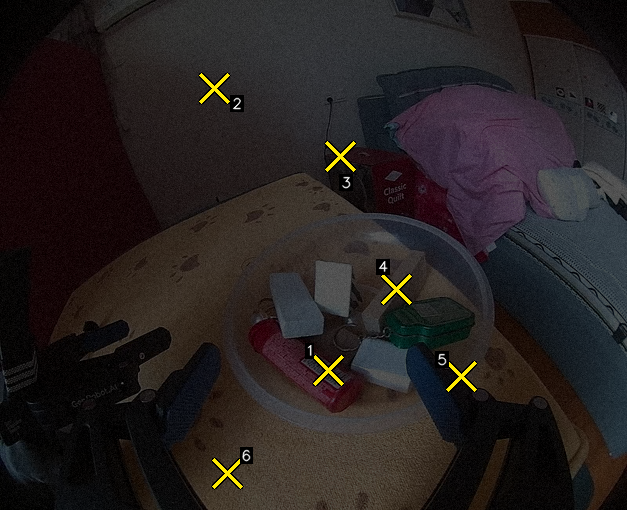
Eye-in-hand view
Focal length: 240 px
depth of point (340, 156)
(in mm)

1327

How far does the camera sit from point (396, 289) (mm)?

178

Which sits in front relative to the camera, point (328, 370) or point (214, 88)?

point (328, 370)

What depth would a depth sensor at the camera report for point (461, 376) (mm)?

116

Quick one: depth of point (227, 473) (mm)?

122

